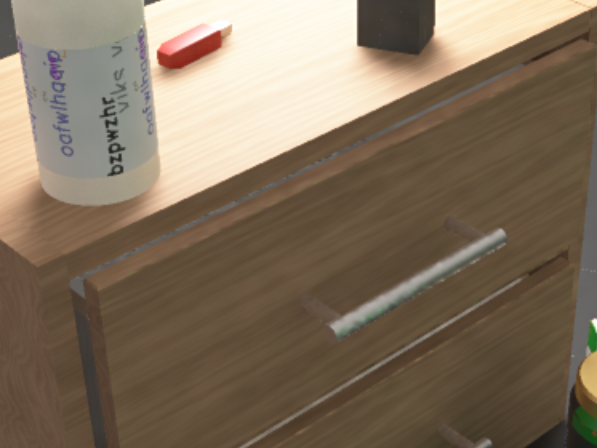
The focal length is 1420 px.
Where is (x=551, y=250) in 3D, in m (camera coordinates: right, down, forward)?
(0.160, 0.017, 0.891)

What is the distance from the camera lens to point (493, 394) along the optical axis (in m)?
0.915

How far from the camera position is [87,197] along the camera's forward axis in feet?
2.187

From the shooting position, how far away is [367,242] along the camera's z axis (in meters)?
0.760

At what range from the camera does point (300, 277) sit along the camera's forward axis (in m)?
0.734

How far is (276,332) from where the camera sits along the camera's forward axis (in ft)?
2.423

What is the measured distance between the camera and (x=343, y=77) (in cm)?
77.0

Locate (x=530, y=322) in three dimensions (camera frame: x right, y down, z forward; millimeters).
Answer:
(150, 64, 909)

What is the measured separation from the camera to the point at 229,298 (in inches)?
27.69

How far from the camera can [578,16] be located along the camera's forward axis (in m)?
0.828

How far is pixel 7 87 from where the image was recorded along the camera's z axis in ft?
2.531
